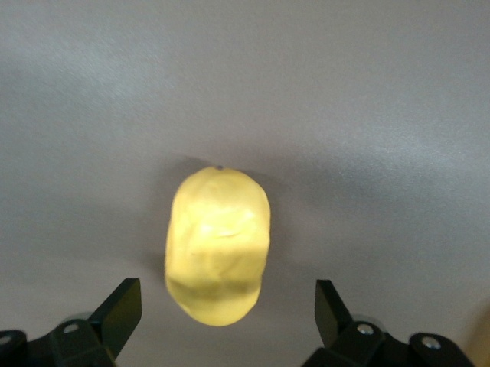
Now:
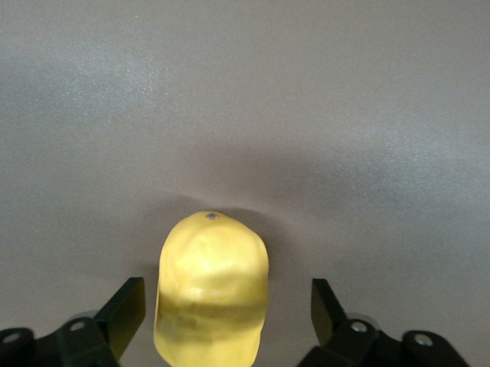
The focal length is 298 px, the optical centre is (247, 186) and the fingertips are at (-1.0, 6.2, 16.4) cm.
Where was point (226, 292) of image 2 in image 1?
[235, 231]
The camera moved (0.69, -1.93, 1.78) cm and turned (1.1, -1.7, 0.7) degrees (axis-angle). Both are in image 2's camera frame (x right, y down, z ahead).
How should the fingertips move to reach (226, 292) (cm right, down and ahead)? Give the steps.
Match in image 1: (235, 231)
Lens distortion: small
Corrected for the turn = (235, 231) rotated by (-1.1, 1.7, -0.7) degrees = (244, 237)
Parallax in y = 237 - 292 = -55 px
Pixels from centre = 237 - 186 = 51 px
Depth = (focal length × move down - pixels from centre × move ahead) / parallax = (298 × (-1.93) - 51 × 1.78) / (-55) = (-575.14 - 90.78) / (-55) = -665.92 / (-55) = 12.1 cm
Right of the camera = (x - centre x) × depth / focal length = (226 - 247) × 12.1 / 298 = -0.9 cm
Down from the camera = (y - centre y) × depth / focal length = (292 - 186) × 12.1 / 298 = 4.3 cm
Offset = (right, down, depth) - fingertips = (-0.9, 4.3, 12.1) - (-1.0, 6.2, 16.4) = (0.1, -1.9, -4.3) cm
Between the fingers? no
